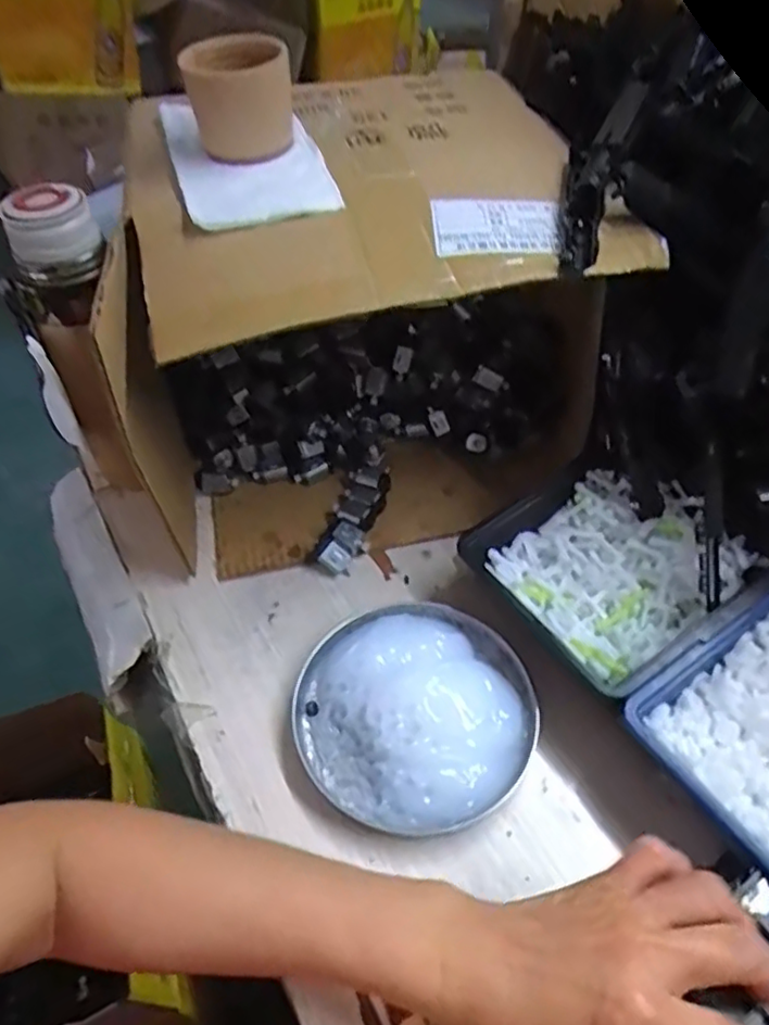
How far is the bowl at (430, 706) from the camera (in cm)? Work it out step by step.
Edges: (291, 720), (539, 720)
Real span ≈ 15.2 cm
Span in pixels = 539 - 291 = 248 px
Focal length ≈ 680 px
Depth = focal length × real span / span in pixels = 680 × 15.2 / 248 = 41.7 cm
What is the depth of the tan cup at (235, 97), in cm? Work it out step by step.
Edges: (236, 33), (236, 163)
Real span ≈ 7.9 cm
Span in pixels = 163 - 33 = 130 px
Depth = focal length × real span / span in pixels = 680 × 7.9 / 130 = 41.3 cm
